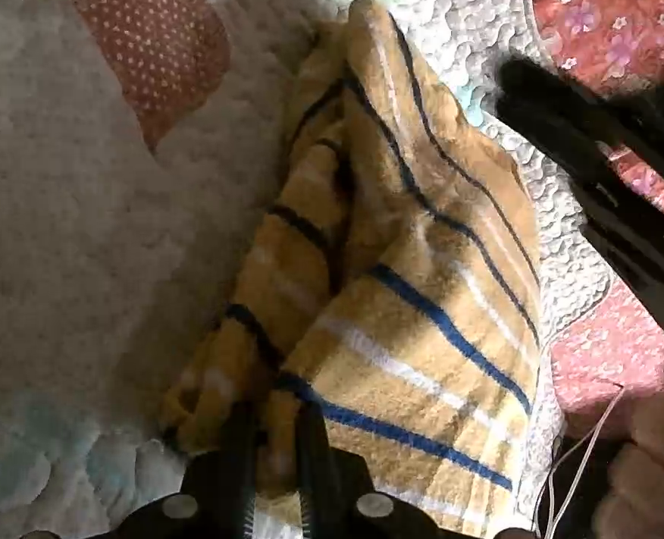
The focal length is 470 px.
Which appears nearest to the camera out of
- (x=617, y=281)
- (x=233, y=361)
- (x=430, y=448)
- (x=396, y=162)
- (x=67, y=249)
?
(x=67, y=249)

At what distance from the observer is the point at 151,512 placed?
0.07 metres

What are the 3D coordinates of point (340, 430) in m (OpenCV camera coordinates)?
(0.003, 0.046, 0.129)

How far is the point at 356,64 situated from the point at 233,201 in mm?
84

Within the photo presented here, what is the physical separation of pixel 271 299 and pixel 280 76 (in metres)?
0.13

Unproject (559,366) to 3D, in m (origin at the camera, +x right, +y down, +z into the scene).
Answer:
(0.396, 0.161, 0.727)

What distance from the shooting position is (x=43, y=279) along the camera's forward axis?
0.09 meters

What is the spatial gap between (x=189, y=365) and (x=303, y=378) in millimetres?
32

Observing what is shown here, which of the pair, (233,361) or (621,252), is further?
(621,252)

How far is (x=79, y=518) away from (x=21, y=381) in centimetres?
3.6

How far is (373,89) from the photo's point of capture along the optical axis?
188 mm

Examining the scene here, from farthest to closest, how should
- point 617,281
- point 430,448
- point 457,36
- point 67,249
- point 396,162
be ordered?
point 617,281 > point 457,36 > point 396,162 > point 430,448 > point 67,249

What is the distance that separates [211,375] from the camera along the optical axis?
0.392ft

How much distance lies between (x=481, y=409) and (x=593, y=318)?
0.57 m

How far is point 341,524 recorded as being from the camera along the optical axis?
80mm

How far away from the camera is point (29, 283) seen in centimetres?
8.7

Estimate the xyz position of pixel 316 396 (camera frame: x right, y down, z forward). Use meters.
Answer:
(-0.004, 0.035, 0.126)

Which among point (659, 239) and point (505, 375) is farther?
point (505, 375)

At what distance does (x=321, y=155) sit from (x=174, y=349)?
94mm

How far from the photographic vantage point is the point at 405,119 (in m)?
0.20

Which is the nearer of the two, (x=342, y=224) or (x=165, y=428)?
(x=165, y=428)

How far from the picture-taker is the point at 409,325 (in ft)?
0.48

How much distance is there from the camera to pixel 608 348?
2.320ft
